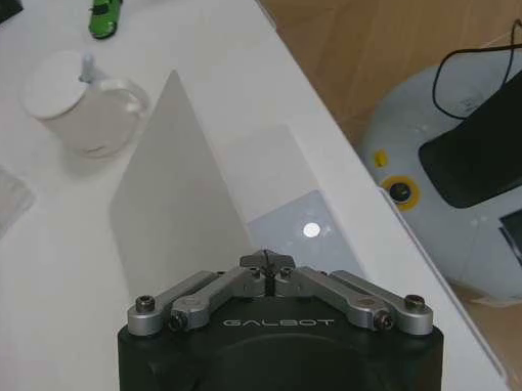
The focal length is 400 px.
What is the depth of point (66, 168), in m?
0.49
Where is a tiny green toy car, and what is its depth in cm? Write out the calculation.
Position in the image: (105, 10)
Opposite edges: (91, 8), (118, 13)
Apparent span = sqrt((118 - 91)^2 + (13 - 8)^2) = 27 px
True span: about 4.0 cm
Distance = focal length * true span / apparent span = 400 * 4.0 / 27 = 59.3 cm
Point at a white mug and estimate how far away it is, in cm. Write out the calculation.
Position in the image: (92, 110)
Opposite edges: (60, 138), (101, 72)
Apparent span = sqrt((101 - 60)^2 + (138 - 72)^2) = 78 px
True span: about 8.3 cm
Distance = focal length * true span / apparent span = 400 * 8.3 / 78 = 42.6 cm
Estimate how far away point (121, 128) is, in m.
0.46
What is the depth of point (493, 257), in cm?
74.2
